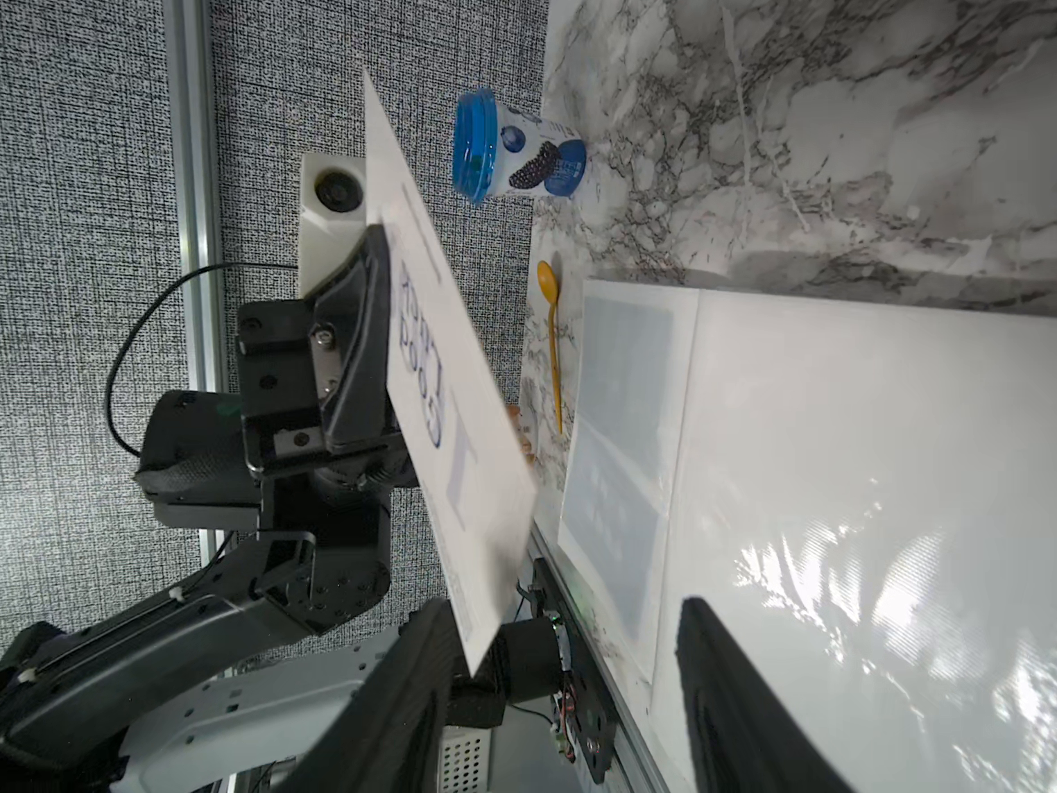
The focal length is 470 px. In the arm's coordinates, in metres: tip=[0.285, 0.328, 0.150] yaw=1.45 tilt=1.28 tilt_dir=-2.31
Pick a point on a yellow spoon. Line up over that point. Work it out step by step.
Yellow spoon: at (549, 285)
Where the gripper would land: (978, 568)
Offset right in the image ≈ -0.388 m
Offset up in the image ≈ 0.184 m
Image right, in the arm's axes = (cos(yaw), sin(yaw)) = (cos(1.45), sin(1.45)) = (0.121, 0.993)
Image up, in the arm's axes = (-sin(yaw), cos(yaw)) = (-0.993, 0.121)
Move = offset right × image right + offset up × image up = -0.388 × (0.121, 0.993) + 0.184 × (-0.993, 0.121) = (-0.230, -0.363) m
New position = tip + move = (0.285, 0.328) + (-0.230, -0.363) = (0.055, -0.035) m
Distance to move = √((-0.230)² + (-0.363)²) = 0.430 m
Lined up before the move (within 0.02 m)? 0.430 ≥ 0.02, so no
